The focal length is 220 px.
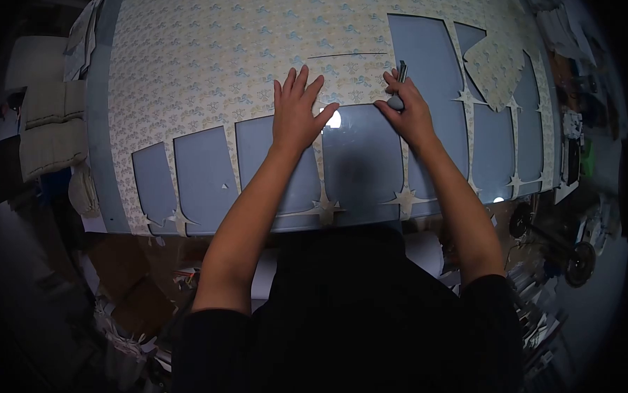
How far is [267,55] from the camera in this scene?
0.380 metres

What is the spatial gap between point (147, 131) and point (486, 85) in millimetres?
897

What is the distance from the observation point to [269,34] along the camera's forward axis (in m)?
0.363

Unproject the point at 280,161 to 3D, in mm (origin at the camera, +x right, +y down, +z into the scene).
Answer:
(-58, -60, 370)

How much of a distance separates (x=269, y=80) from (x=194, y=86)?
19.1 centimetres

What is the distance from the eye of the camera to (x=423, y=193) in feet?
1.467

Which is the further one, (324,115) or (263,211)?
(324,115)

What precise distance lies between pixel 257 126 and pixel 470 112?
499mm

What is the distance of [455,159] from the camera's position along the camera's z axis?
430 mm

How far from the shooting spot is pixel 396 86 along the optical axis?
336mm

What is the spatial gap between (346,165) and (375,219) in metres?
0.140

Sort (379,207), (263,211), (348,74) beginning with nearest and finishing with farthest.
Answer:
(263,211), (348,74), (379,207)

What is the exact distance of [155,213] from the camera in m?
0.500

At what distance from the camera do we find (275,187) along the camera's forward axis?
36.2 centimetres

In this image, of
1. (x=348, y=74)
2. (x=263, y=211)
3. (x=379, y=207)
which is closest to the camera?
(x=263, y=211)

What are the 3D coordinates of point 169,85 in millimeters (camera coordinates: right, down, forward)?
(-363, -278, 399)

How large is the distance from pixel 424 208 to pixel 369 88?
0.293 m

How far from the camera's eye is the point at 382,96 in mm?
392

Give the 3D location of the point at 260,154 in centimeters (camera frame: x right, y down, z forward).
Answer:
(-11.7, -9.3, 45.9)

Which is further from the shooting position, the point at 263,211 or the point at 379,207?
the point at 379,207

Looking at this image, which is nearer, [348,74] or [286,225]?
[348,74]

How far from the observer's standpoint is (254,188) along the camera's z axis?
1.140 ft

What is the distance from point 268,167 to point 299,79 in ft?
0.592
